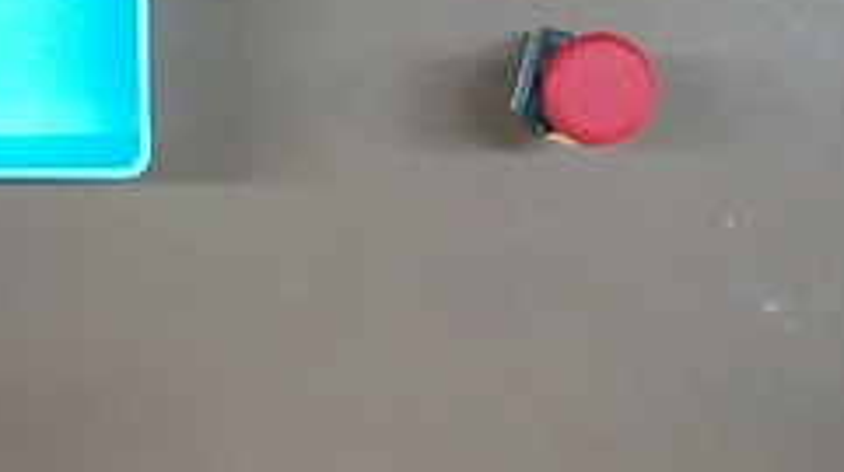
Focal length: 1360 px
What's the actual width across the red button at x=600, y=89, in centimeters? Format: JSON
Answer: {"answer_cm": 3.9}
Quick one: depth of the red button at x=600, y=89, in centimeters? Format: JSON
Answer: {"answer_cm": 46.2}
